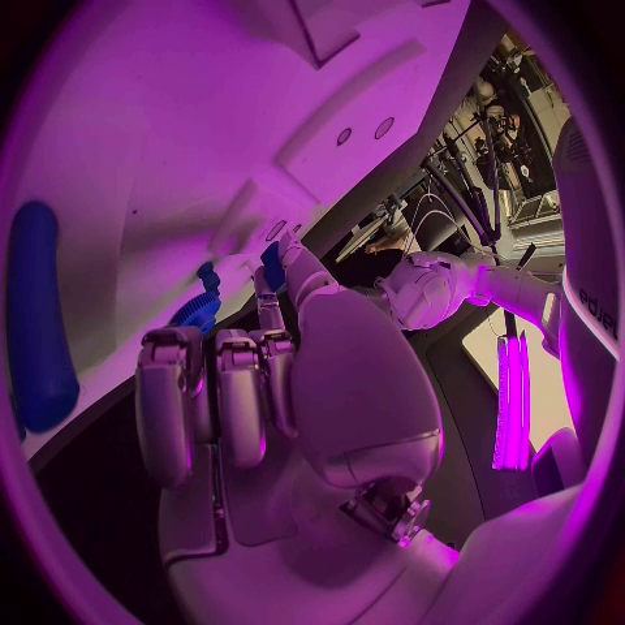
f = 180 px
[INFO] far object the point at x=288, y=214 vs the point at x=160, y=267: point at x=288, y=214
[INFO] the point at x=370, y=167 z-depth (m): 0.17
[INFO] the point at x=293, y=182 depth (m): 0.12
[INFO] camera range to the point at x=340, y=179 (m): 0.15
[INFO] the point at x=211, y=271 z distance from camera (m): 0.12
